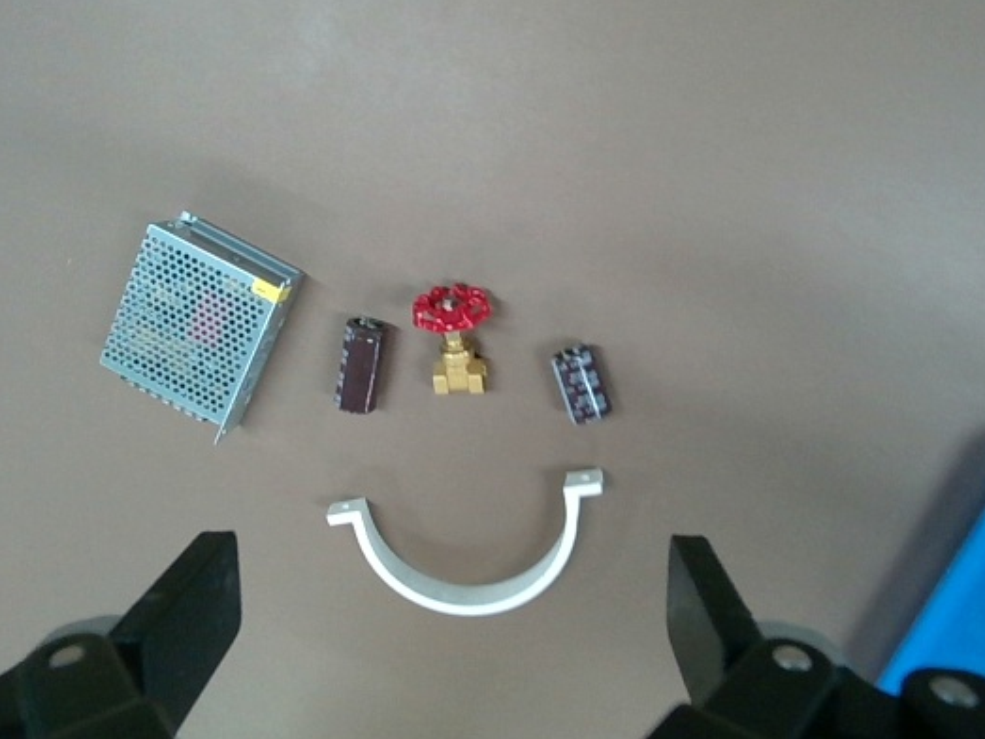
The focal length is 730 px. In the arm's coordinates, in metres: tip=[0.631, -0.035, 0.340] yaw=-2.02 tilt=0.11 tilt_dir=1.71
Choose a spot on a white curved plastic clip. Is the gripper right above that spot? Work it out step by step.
White curved plastic clip: pixel (424, 591)
Going straight down, the gripper lands at: (532, 312)
Error right in the image ≈ -0.081 m
Error up in the image ≈ -0.207 m
Image right, in the arm's axes = (cos(yaw), sin(yaw)) = (cos(-2.02), sin(-2.02)) = (-0.434, -0.901)
Image up, in the arm's axes = (-sin(yaw), cos(yaw)) = (0.901, -0.434)
Move = error right × image right + error up × image up = -0.081 × (-0.434, -0.901) + (-0.207) × (0.901, -0.434) = (-0.151, 0.163) m
Goal = tip + move = (0.631, -0.035) + (-0.151, 0.163) = (0.480, 0.128) m
Length of the move = √((-0.151)² + 0.163²) = 0.222 m
Lined up (within 0.02 m)? 0.222 ≥ 0.02, so no
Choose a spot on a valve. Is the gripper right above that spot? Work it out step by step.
Valve: pixel (452, 310)
Going straight down, the gripper lands at: (532, 312)
Error right in the image ≈ -0.050 m
Error up in the image ≈ 0.008 m
Image right, in the arm's axes = (cos(yaw), sin(yaw)) = (cos(-2.02), sin(-2.02)) = (-0.434, -0.901)
Image up, in the arm's axes = (-sin(yaw), cos(yaw)) = (0.901, -0.434)
Move = error right × image right + error up × image up = -0.050 × (-0.434, -0.901) + 0.008 × (0.901, -0.434) = (0.029, 0.042) m
Goal = tip + move = (0.631, -0.035) + (0.029, 0.042) = (0.660, 0.007) m
Length of the move = √(0.029² + 0.042²) = 0.051 m
Lined up (within 0.02 m)? 0.051 ≥ 0.02, so no
